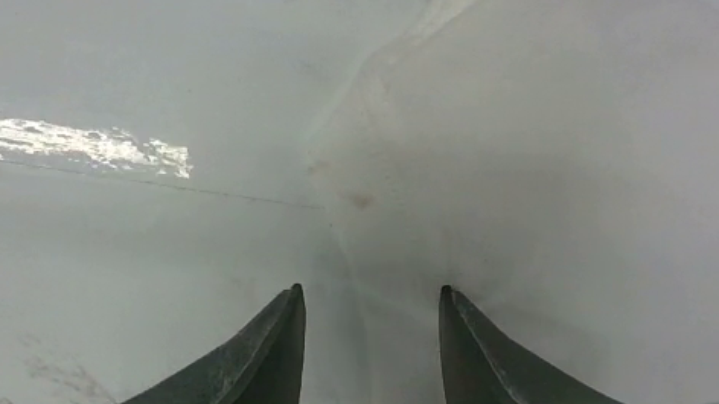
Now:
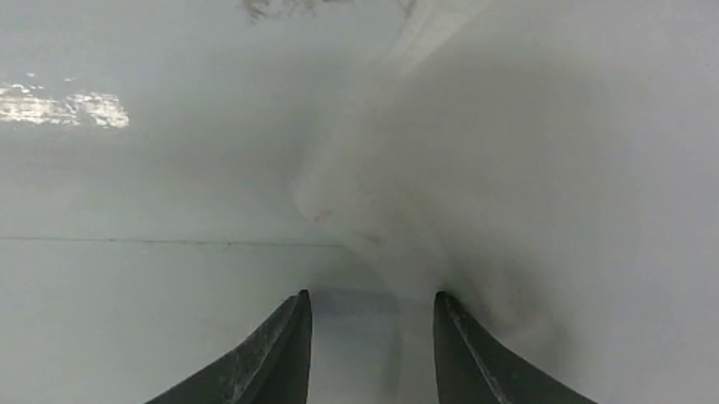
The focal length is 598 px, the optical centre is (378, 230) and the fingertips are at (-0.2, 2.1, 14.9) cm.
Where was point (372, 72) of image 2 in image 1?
[392, 47]
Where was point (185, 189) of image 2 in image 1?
[217, 142]
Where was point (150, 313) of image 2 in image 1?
[174, 259]
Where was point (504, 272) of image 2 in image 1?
[506, 255]
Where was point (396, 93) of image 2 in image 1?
[411, 66]
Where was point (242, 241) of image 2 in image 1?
[264, 198]
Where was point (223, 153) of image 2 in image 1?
[253, 112]
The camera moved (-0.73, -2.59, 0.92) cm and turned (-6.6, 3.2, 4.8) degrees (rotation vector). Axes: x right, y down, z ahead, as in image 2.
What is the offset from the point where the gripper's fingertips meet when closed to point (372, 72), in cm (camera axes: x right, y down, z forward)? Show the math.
Same point in image 1: (392, 47)
Lens distortion: small
With the camera's turn undone = (392, 47) rotated by (6.6, -3.2, -4.8) degrees = (339, -31)
Parallax in y = -31 - 72 = -103 px
Pixels from centre = -31 - 230 = -261 px
Depth = (focal length × move down - pixels from centre × move ahead) / parallax = (598 × (-2.59) - (-261) × 0.92) / (-103) = (-1548.82 - (-240.12)) / (-103) = -1308.7 / (-103) = 12.7 cm
Right of the camera = (x - centre x) × depth / focal length = (372 - 378) × 12.7 / 598 = -0.1 cm
Down from the camera = (y - centre y) × depth / focal length = (72 - 230) × 12.7 / 598 = -3.4 cm
Offset = (right, down, depth) - fingertips = (-0.1, -3.4, 12.7) - (-0.2, 2.1, 14.9) = (0.1, -5.5, -2.2) cm
Between the fingers? no
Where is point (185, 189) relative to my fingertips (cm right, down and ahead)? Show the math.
Same point in image 1: (217, 142)
Lens distortion: small
With the camera's turn undone = (217, 142) rotated by (6.6, -3.2, -4.8) degrees = (166, 84)
Parallax in y = 84 - 189 = -105 px
Pixels from centre = 84 - 230 = -146 px
Depth = (focal length × move down - pixels from centre × move ahead) / parallax = (598 × (-2.59) - (-146) × 0.92) / (-105) = (-1548.82 - (-134.32)) / (-105) = -1414.5 / (-105) = 13.5 cm
Right of the camera = (x - centre x) × depth / focal length = (185 - 378) × 13.5 / 598 = -4.4 cm
Down from the camera = (y - centre y) × depth / focal length = (189 - 230) × 13.5 / 598 = -0.9 cm
Offset = (right, down, depth) - fingertips = (-4.4, -0.9, 13.5) - (-0.2, 2.1, 14.9) = (-4.2, -3.0, -1.4) cm
Between the fingers? no
